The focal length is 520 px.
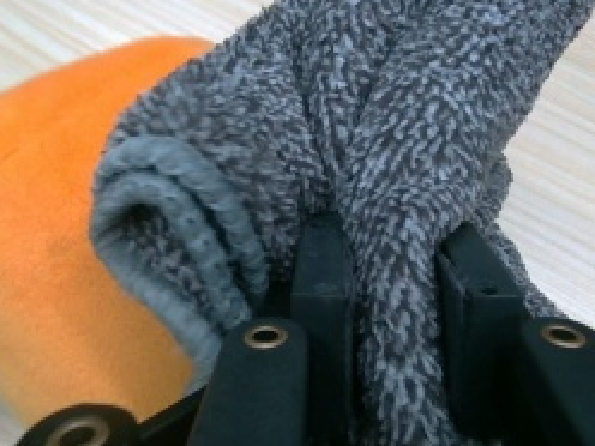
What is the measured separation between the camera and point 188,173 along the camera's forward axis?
0.267 ft

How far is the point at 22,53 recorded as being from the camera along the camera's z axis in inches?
9.68

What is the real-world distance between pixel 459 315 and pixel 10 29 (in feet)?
0.85

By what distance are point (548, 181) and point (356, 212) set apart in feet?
0.60

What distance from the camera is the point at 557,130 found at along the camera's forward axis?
0.25 metres

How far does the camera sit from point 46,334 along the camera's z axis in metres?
0.10

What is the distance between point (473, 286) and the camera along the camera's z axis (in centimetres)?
7.2

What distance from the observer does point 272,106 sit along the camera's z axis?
0.304ft

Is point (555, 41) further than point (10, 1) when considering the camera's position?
No

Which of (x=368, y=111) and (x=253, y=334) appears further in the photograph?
(x=368, y=111)

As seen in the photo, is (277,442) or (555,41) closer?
(277,442)

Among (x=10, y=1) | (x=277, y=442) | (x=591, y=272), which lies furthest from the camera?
(x=10, y=1)

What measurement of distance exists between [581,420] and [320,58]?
0.07m

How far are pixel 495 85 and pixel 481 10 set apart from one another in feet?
0.05

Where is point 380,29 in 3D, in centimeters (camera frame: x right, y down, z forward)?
(1.6, -3.6, 9.6)

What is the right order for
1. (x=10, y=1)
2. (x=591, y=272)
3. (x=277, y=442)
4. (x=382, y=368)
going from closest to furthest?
(x=277, y=442) → (x=382, y=368) → (x=591, y=272) → (x=10, y=1)

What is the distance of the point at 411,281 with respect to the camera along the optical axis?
8.0 centimetres

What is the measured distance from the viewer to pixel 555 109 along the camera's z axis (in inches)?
10.03

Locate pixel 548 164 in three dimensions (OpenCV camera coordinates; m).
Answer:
(0.119, -0.028, 0.239)

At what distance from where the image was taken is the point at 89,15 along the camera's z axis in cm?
26.0

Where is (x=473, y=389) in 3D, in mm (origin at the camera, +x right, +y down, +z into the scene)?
(25, 24, 73)

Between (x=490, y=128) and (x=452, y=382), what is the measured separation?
0.147 feet

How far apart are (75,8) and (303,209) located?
0.740 feet
